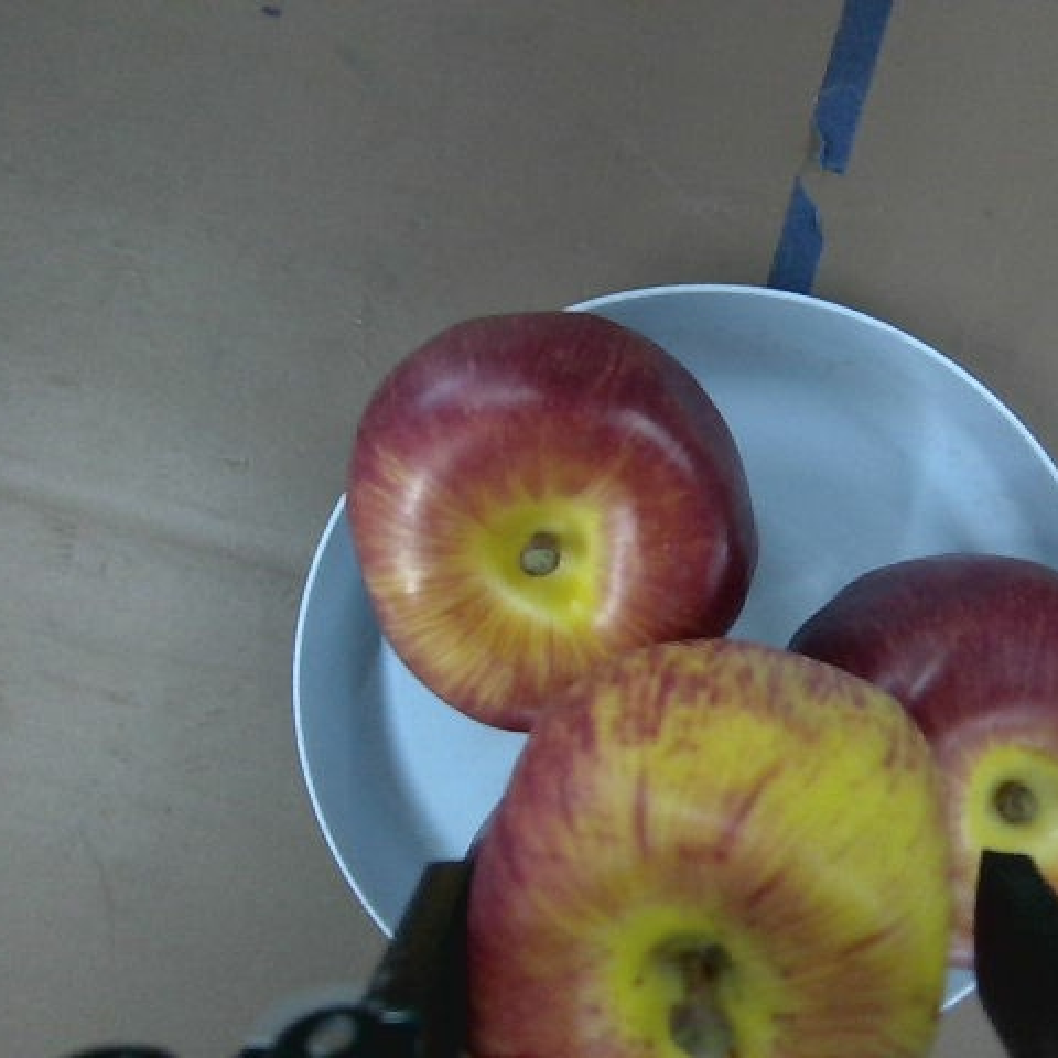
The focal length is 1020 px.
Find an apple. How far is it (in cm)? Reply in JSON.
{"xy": [710, 860], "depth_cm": 12.0}
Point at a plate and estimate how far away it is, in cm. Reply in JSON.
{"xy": [887, 419], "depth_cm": 22.8}
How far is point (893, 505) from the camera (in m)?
0.23
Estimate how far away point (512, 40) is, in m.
0.23
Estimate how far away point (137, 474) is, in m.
0.24
